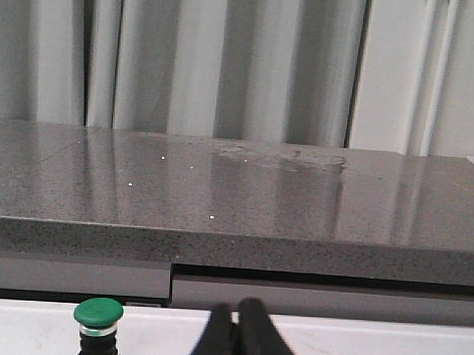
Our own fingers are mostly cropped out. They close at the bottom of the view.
Which way should the end effector shift to line up with the green button at (100, 311), left or right? Use a full sentence.
To center on the green button at (100, 311), the arm must translate left.
Along the gripper's pointing direction, how far is the fingertip plane from the green button at (100, 311)? Give it in millimetres. Use a full sentence.
The green button at (100, 311) lies ahead of the gripper tips, along the gripper axis, by 244 mm.
